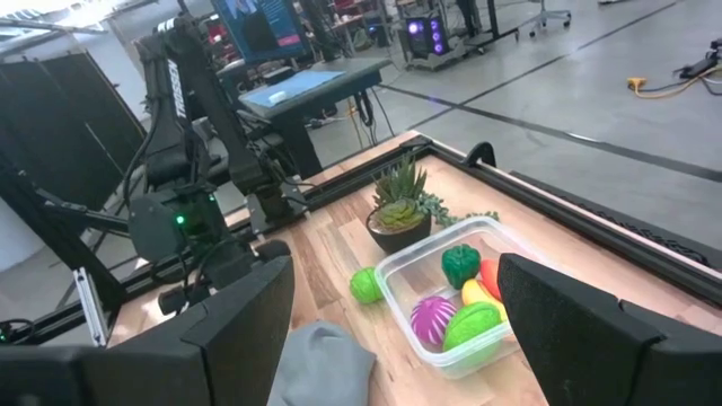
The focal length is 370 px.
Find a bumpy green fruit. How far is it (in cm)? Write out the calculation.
Position in the image: (459, 258)
Opposite edges: (445, 276), (475, 250)
Span in pixels = √((475 − 445)² + (276 − 250)²) = 40 px
Real span ≈ 4.9 cm
Depth = focal length × real span ÷ span in pixels = 370 × 4.9 ÷ 40 = 45.3 cm
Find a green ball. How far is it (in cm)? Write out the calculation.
Position in the image: (367, 293)
Opposite edges: (359, 271), (370, 303)
Span in pixels = √((370 − 359)² + (303 − 271)²) = 34 px
Real span ≈ 4.5 cm
Depth = focal length × real span ÷ span in pixels = 370 × 4.5 ÷ 34 = 49.0 cm
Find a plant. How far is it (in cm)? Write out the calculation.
Position in the image: (399, 185)
Opposite edges: (386, 171), (409, 199)
Span in pixels = √((409 − 386)² + (199 − 171)²) = 36 px
Real span ≈ 5.9 cm
Depth = focal length × real span ÷ span in pixels = 370 × 5.9 ÷ 36 = 60.6 cm
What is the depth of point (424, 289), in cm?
49.9
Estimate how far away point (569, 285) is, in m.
0.08
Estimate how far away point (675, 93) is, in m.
2.33
